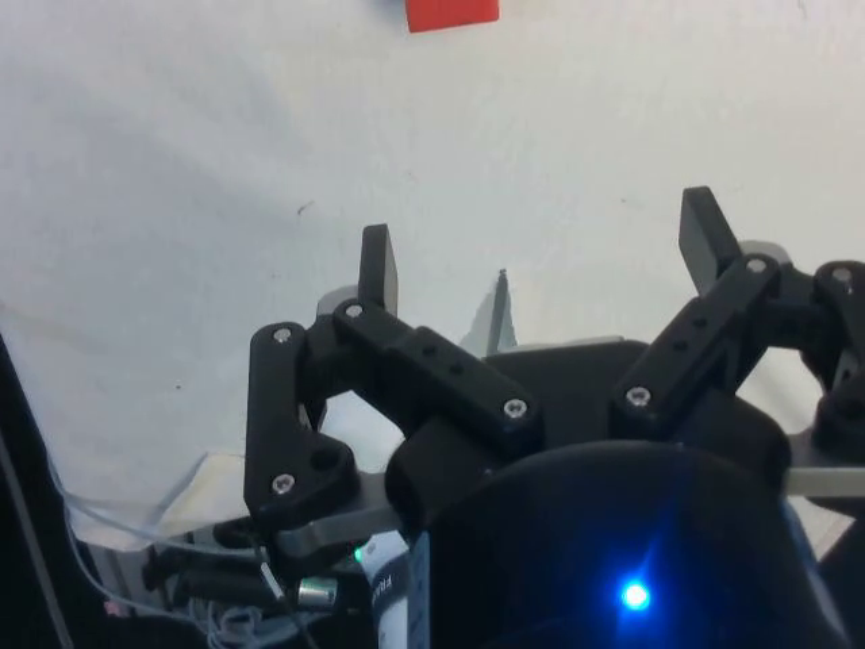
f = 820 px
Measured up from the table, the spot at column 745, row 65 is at 0.0 centimeters.
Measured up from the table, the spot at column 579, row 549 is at 42.7 centimeters.
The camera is 48.4 centimeters above the table.
